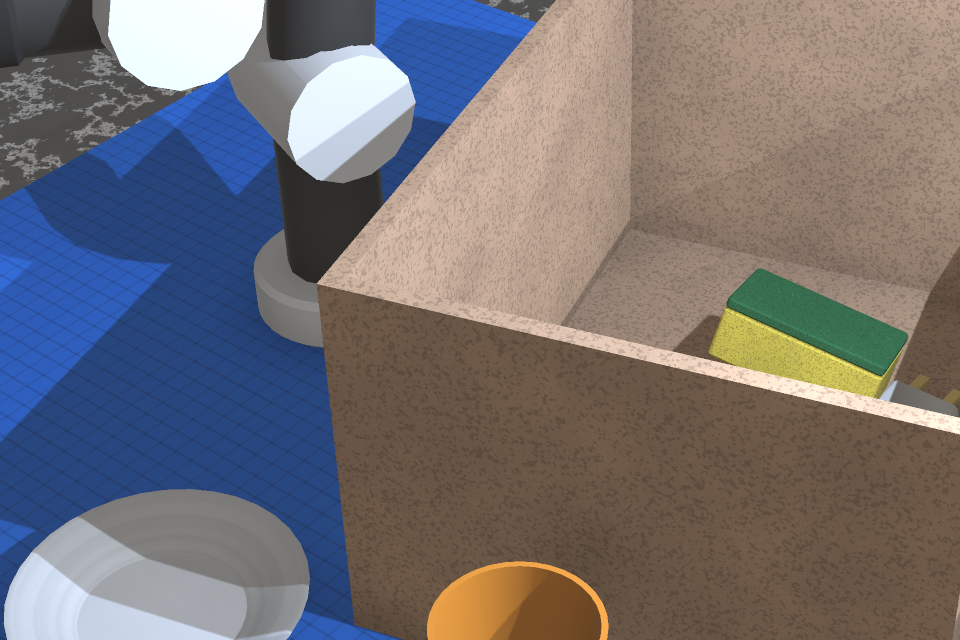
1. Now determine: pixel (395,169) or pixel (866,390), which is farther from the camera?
Pixel (395,169).
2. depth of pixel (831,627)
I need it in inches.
33 inches.
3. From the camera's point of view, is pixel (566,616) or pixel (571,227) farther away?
Pixel (571,227).
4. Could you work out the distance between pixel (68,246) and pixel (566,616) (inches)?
22 inches.
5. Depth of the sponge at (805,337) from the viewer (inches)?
41 inches.
